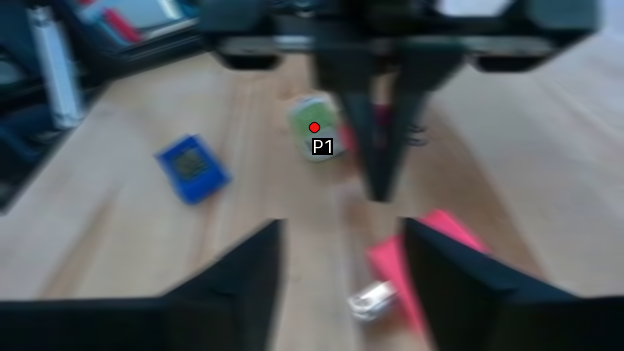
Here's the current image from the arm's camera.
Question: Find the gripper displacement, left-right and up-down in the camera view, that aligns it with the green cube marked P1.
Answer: Left: 1.3 centimeters; up: 1.2 centimeters.

